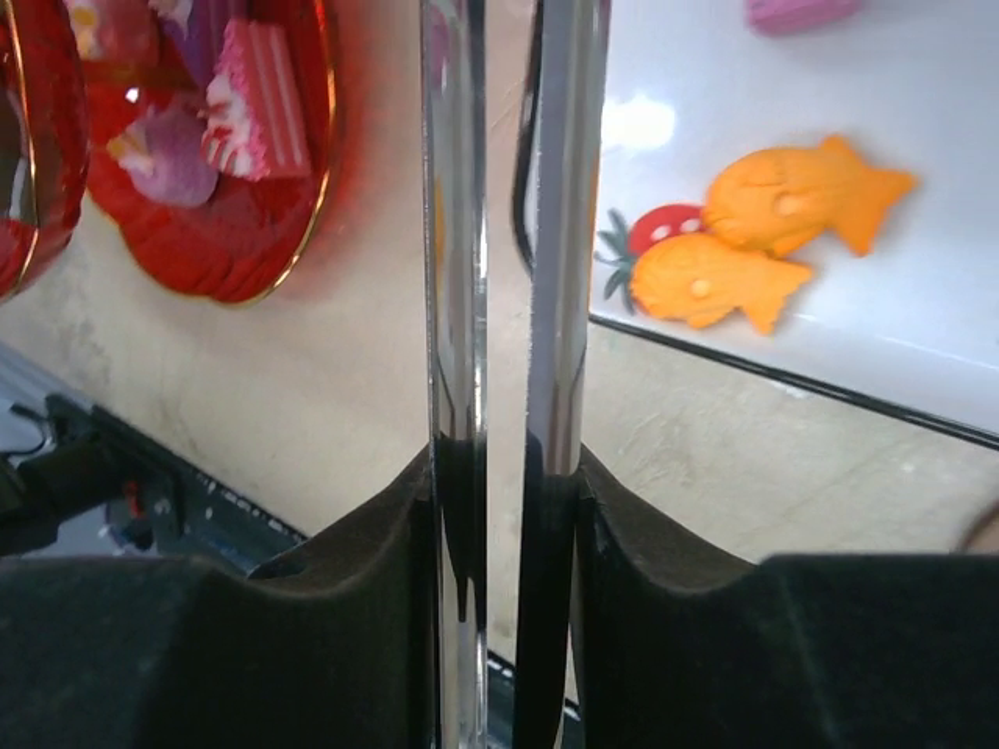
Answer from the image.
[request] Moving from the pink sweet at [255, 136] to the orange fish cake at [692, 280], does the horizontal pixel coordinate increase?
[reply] yes
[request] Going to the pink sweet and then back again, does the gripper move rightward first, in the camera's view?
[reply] no
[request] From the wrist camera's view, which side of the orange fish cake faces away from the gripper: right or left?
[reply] right
